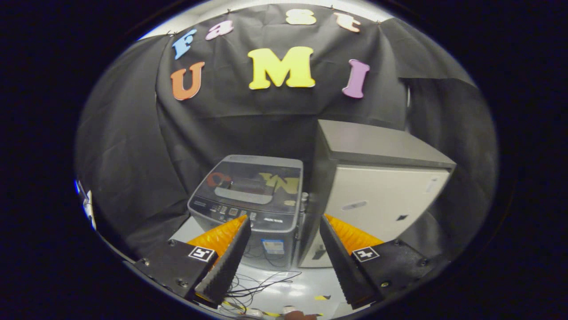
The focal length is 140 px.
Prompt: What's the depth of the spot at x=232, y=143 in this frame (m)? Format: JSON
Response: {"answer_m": 0.658}

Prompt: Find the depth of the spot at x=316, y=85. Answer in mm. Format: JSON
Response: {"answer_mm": 497}

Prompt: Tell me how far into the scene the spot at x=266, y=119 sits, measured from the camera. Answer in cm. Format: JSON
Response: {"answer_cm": 59.1}

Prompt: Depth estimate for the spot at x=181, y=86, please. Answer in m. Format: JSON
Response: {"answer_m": 0.493}

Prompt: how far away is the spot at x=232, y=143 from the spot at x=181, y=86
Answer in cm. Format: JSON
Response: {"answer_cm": 49.5}

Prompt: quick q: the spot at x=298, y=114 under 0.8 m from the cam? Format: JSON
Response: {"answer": true}

